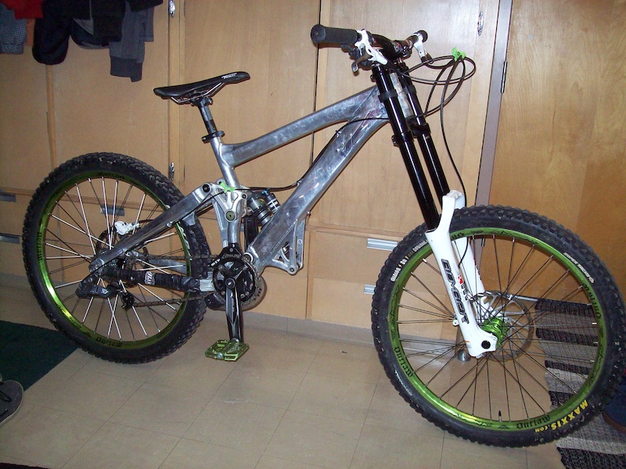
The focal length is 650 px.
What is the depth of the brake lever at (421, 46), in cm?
186.7
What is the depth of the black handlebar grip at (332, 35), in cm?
138.1
